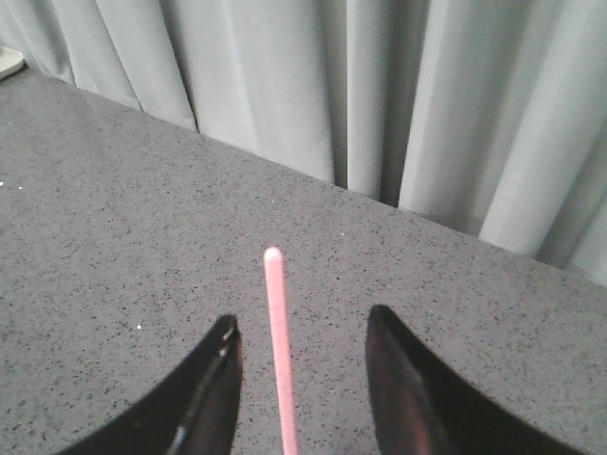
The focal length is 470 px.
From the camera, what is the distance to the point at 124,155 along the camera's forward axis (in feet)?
1.872

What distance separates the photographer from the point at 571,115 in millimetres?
347

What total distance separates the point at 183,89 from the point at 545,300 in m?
0.448

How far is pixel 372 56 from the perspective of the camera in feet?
1.339

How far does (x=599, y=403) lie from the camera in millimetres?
345

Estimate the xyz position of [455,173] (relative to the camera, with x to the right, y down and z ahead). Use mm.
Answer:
(149, -53, 465)

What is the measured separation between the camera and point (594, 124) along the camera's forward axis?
35.6 cm

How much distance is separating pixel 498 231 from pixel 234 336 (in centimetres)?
40.1

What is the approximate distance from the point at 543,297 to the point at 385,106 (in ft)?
0.721

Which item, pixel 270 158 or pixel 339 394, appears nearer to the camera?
pixel 339 394

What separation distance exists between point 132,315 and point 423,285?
0.253 m

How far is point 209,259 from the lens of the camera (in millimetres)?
450

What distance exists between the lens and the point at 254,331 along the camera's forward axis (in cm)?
39.4

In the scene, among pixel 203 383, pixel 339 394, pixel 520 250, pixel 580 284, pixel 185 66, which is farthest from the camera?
pixel 185 66

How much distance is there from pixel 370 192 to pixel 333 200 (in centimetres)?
4.5

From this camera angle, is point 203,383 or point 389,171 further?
point 389,171

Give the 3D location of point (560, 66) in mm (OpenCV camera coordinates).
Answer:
(178, -111, 331)

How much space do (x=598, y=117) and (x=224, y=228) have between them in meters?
0.333

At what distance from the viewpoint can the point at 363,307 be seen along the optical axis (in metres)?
0.408

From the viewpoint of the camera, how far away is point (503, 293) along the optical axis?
41.4cm

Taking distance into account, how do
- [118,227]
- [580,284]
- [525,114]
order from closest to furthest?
[525,114]
[580,284]
[118,227]

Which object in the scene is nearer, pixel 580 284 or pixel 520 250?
pixel 580 284

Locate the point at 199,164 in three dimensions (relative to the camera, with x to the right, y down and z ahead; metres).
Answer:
(-0.122, -0.074, 0.556)
